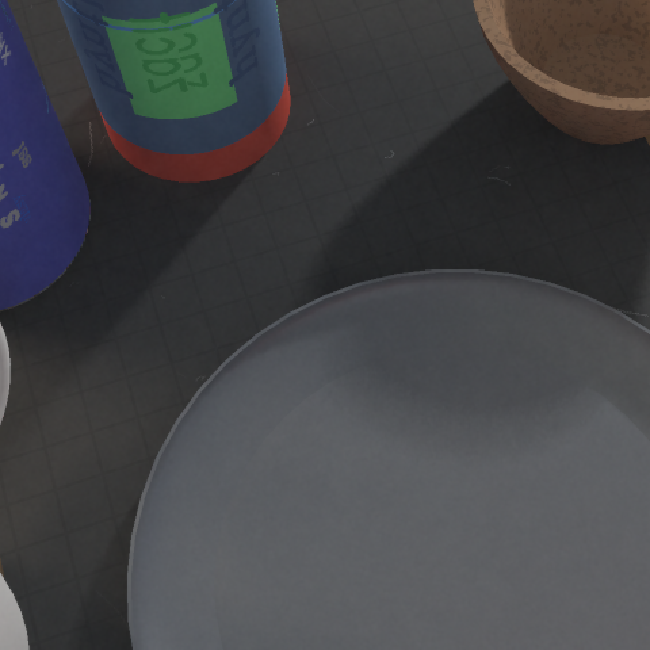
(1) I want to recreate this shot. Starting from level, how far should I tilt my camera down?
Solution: Around 62°
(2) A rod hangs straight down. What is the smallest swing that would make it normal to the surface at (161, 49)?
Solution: Around 90°
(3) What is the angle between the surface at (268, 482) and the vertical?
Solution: Around 90°
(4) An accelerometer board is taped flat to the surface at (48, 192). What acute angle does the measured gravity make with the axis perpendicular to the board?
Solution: Around 90°
